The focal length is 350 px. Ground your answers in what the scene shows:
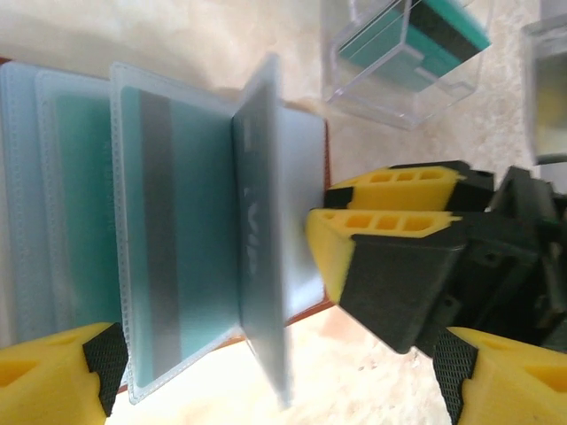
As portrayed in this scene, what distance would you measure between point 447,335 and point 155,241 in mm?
91

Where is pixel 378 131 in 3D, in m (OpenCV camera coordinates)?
(0.068, -0.057, 0.235)

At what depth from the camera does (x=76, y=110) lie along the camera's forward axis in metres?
0.107

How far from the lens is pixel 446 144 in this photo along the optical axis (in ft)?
1.020

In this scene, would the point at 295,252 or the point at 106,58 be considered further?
the point at 295,252

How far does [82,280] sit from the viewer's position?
0.351ft

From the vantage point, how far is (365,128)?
224mm

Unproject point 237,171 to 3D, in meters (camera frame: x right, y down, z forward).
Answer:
(-0.016, -0.017, 0.138)

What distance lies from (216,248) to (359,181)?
0.084 m

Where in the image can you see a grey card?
(259, 248)

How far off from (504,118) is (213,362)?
1.511ft

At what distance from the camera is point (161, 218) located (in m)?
0.117

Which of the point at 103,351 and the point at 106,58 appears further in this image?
the point at 106,58

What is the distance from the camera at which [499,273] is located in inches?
4.52

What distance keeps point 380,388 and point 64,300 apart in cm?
21.4

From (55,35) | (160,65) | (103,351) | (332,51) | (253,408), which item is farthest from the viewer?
(332,51)

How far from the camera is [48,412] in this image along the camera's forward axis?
65 mm

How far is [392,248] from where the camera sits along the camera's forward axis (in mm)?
122
